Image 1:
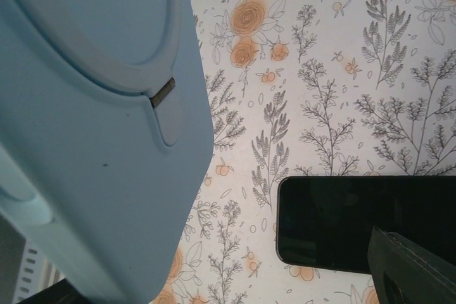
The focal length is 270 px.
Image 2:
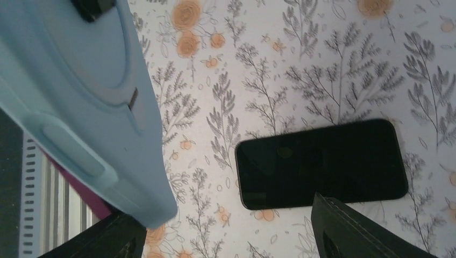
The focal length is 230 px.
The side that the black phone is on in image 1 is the right.
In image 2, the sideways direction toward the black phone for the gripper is right.
